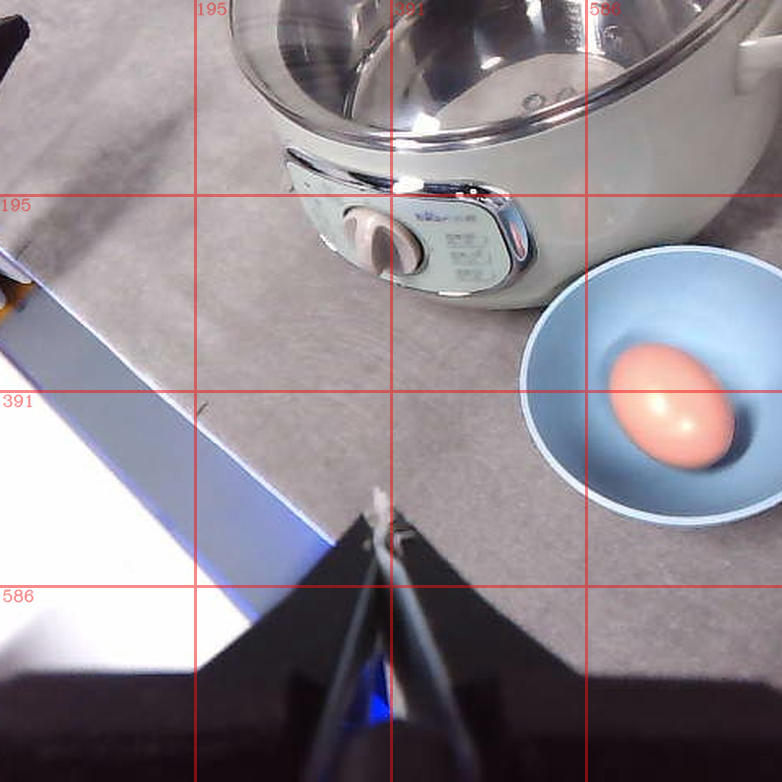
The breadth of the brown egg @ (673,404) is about 2.3 inches.
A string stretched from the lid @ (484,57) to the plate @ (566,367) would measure 8.7 inches.
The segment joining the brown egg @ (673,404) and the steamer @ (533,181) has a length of 4.3 inches.
